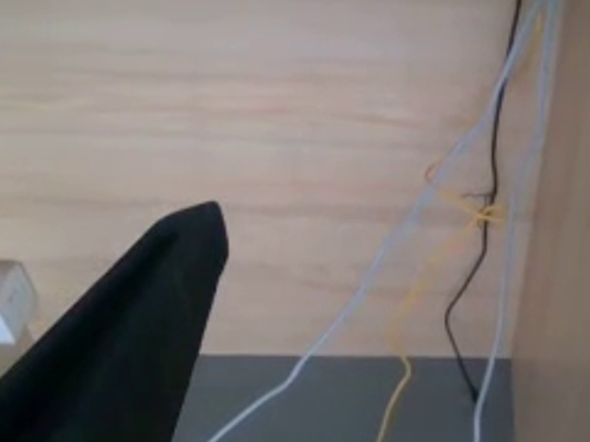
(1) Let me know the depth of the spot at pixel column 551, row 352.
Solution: roughly 742 mm
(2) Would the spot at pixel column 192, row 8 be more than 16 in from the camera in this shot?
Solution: yes
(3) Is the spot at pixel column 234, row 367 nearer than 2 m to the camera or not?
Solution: yes
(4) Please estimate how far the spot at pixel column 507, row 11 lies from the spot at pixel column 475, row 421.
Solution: roughly 546 mm
